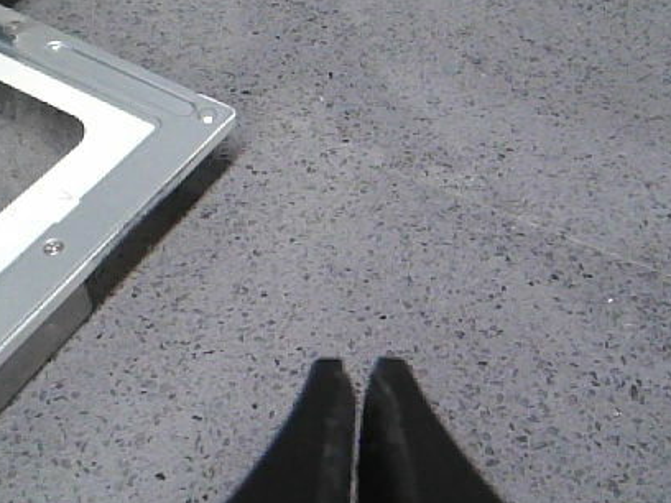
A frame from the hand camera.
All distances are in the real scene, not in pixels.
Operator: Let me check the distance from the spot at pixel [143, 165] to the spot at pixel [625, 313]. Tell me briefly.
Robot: Approximately 7.0 inches.
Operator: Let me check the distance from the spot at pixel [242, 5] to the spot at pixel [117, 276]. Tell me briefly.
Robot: Approximately 6.8 inches.
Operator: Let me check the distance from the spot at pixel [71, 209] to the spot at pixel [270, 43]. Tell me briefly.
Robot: Approximately 6.0 inches.
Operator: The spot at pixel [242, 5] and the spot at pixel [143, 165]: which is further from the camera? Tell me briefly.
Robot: The farther one is the spot at pixel [242, 5].
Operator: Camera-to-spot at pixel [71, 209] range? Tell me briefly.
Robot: Close to 10.8 inches.
